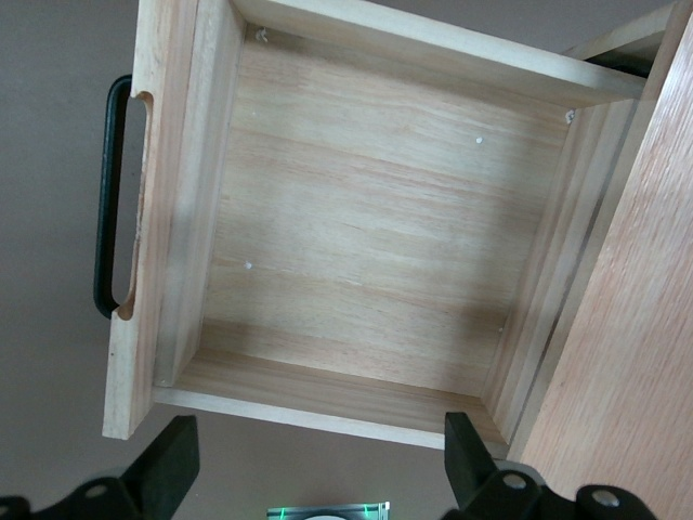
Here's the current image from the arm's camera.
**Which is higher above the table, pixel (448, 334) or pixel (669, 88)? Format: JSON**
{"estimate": "pixel (669, 88)"}

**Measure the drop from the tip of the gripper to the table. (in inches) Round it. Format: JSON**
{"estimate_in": 16}

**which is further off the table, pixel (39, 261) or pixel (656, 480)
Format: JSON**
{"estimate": "pixel (656, 480)"}

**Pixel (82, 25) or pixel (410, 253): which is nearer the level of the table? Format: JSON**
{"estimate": "pixel (82, 25)"}

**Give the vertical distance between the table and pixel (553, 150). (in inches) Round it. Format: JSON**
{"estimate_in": 8}

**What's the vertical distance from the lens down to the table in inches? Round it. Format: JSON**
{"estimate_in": 22}

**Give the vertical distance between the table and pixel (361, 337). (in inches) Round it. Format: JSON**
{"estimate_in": 8}

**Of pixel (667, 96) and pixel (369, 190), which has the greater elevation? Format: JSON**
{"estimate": "pixel (667, 96)"}

